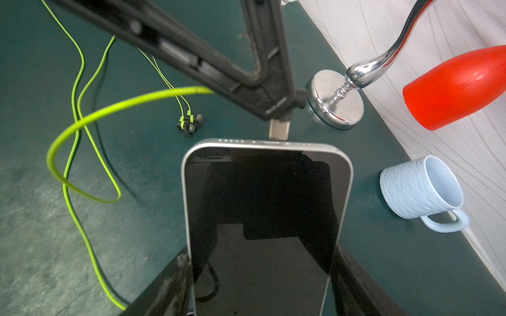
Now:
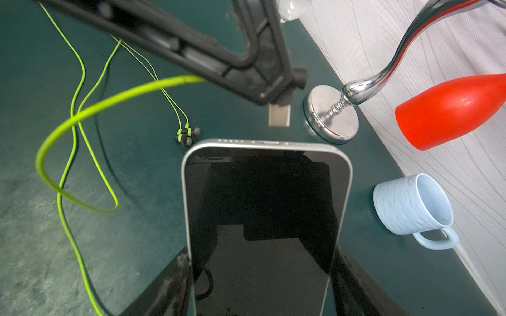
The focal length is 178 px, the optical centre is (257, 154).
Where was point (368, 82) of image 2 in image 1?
[374, 63]
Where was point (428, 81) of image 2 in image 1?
[435, 59]
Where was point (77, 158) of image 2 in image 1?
[80, 147]
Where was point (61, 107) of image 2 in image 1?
[62, 97]
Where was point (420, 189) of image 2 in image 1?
[428, 171]
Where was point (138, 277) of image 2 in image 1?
[146, 262]
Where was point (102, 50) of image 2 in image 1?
[100, 38]
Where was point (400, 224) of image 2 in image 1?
[409, 207]
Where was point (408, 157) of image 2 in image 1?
[414, 140]
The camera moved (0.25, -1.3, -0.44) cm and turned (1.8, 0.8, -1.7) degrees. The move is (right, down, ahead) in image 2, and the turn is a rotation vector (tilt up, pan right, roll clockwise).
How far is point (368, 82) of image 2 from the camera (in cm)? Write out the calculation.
In image 1: (374, 63)
Lens distortion: small, but non-square pixels can throw off triangulation
Depth by eye ≈ 33.7 cm
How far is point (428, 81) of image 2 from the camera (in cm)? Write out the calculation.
In image 1: (435, 59)
Lens distortion: small, but non-square pixels can throw off triangulation
Depth by eye ≈ 43.1 cm
